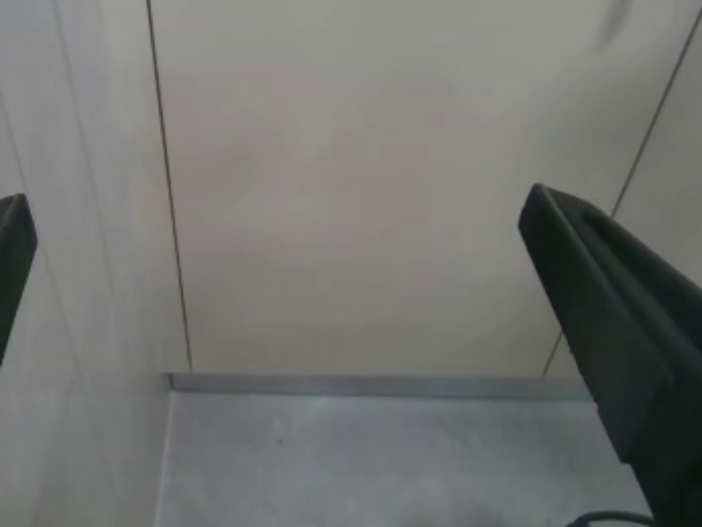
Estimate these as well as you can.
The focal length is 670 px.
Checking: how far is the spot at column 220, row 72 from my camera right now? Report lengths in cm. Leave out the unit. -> 48.0
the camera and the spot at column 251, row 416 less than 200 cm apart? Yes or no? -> Yes.
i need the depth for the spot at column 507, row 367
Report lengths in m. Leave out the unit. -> 0.778
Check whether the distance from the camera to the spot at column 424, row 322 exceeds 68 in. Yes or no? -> No.
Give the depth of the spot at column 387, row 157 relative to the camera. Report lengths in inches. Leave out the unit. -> 21.8
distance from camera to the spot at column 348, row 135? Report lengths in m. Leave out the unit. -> 0.535
